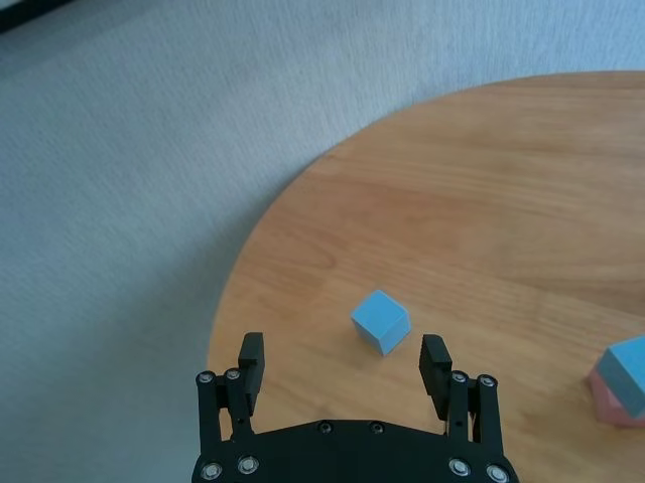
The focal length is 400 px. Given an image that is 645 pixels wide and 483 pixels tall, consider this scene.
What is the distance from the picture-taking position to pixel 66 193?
36.6cm

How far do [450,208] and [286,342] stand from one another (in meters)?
0.20

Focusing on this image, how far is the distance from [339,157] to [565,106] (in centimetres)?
24.9

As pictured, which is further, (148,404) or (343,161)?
(148,404)

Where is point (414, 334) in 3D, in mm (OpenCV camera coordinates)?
(74, 68, 303)

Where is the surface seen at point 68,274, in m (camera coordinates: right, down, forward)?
(-0.263, 0.030, 0.412)

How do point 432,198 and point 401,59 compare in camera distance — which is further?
point 401,59

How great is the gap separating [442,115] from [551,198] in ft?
0.57

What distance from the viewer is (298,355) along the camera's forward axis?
31.9 centimetres

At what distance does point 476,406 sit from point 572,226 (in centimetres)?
25.8

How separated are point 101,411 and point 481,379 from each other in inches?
22.71

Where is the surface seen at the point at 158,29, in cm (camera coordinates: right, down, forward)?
(-13.3, -18.1, 32.7)

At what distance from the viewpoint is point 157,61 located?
34.1cm

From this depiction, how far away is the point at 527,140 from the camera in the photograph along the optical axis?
1.321 feet

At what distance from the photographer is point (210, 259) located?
49.4 cm

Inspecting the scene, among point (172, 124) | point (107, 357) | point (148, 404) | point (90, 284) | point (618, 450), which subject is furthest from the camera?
point (148, 404)

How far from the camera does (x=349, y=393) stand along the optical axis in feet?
0.94

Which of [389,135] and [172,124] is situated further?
[389,135]

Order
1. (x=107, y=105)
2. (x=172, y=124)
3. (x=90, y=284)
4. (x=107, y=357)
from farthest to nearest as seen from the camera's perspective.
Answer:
(x=107, y=357) > (x=90, y=284) > (x=172, y=124) > (x=107, y=105)

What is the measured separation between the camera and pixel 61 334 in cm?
44.9

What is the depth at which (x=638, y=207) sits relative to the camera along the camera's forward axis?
12.56 inches

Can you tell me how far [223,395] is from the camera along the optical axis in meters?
0.14

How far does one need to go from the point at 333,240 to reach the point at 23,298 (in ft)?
1.06
